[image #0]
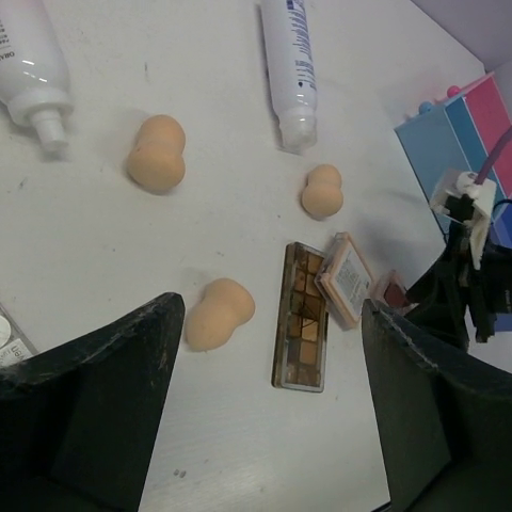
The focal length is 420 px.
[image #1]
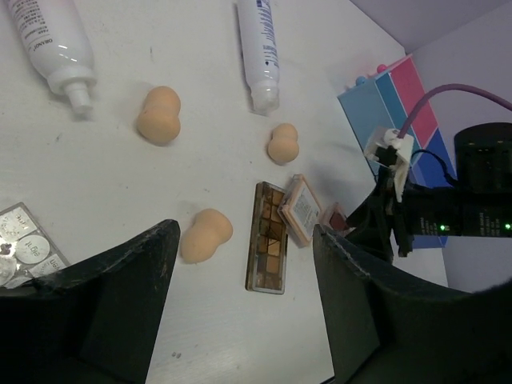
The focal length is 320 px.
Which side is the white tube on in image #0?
Left

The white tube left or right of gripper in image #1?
Left

